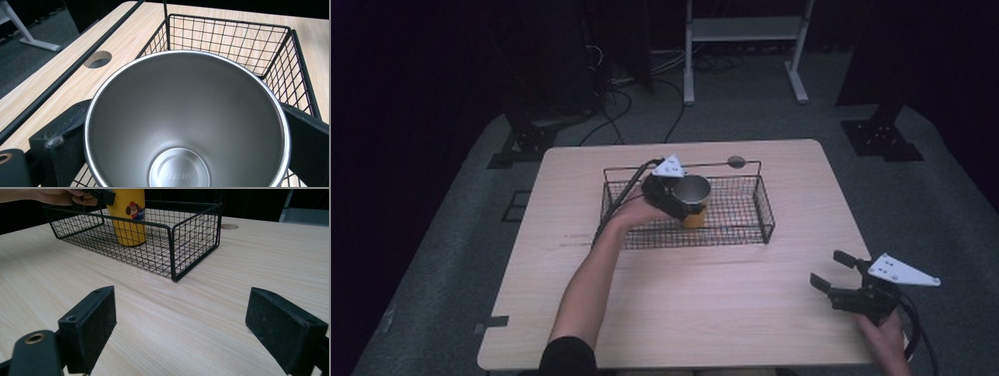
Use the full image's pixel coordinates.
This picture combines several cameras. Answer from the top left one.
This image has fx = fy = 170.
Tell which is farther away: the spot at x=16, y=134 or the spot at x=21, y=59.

The spot at x=21, y=59.

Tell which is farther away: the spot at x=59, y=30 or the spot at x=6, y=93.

The spot at x=59, y=30.

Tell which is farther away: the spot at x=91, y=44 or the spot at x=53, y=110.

The spot at x=91, y=44.

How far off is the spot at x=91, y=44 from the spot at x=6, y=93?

131.4cm.

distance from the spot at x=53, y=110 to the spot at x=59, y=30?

192.1cm.

